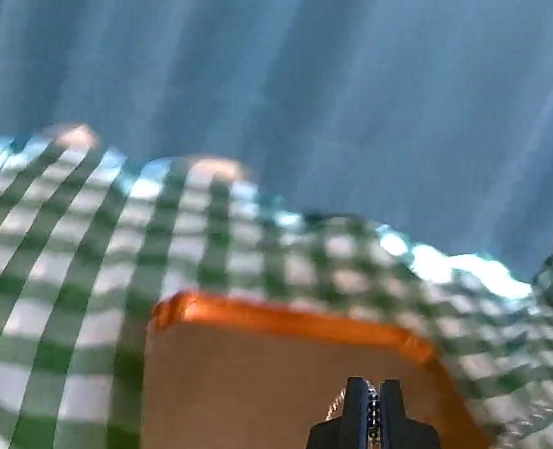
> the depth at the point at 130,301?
10.8 inches.
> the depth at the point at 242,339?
11.5 inches.
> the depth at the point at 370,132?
16.9 inches.
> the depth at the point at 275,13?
16.3 inches.
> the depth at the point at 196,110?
17.9 inches.
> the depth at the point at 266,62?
17.5 inches.
